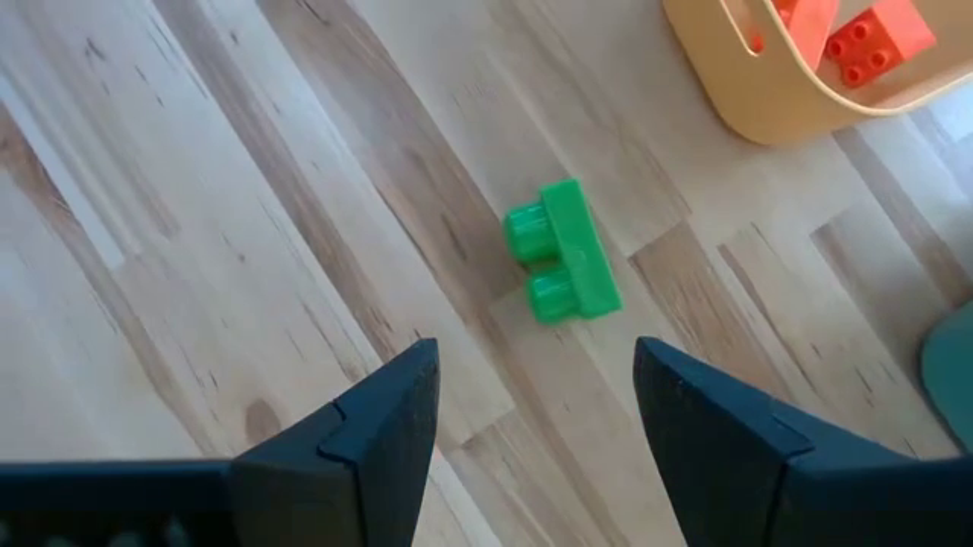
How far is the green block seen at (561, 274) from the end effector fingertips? Around 4.9 in, I'd say.
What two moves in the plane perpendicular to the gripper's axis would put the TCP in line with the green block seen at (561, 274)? Move 0.8 in to the right and 1.0 in down.
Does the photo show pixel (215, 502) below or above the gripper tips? Pixel (215, 502) appears below the gripper tips in the photo.
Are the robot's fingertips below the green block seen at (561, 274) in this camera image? Yes.
